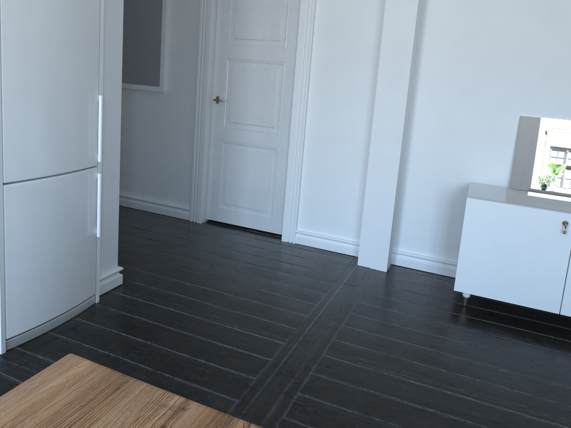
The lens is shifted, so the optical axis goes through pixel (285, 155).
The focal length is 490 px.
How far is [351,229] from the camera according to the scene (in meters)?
3.94

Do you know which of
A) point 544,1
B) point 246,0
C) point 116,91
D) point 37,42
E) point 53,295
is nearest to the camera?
point 37,42

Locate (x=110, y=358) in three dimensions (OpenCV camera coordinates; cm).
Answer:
(-83, 97, 234)

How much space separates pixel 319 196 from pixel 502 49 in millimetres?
1727

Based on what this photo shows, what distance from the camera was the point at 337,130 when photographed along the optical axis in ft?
12.7

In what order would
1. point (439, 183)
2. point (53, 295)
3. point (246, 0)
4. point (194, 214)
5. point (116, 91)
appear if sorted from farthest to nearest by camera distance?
1. point (194, 214)
2. point (246, 0)
3. point (439, 183)
4. point (116, 91)
5. point (53, 295)

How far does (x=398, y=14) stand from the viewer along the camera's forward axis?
11.2ft

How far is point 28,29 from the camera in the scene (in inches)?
86.0

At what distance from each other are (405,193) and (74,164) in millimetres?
2344

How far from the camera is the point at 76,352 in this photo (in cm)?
236

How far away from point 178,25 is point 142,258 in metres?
2.04

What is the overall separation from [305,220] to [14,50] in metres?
2.57

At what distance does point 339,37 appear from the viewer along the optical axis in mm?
3784

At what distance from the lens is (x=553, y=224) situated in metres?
2.87

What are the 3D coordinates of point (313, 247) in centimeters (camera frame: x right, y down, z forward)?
(23, 76, 406)

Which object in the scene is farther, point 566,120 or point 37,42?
point 566,120

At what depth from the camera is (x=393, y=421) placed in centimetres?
206

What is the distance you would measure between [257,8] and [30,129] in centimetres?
232

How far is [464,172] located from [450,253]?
0.62 meters

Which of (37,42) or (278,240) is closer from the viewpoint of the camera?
(37,42)

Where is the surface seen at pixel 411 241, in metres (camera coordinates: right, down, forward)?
(0.96, 0.66, 3.76)

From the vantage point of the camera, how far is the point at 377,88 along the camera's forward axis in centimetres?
352

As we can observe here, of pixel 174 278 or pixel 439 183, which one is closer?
pixel 174 278
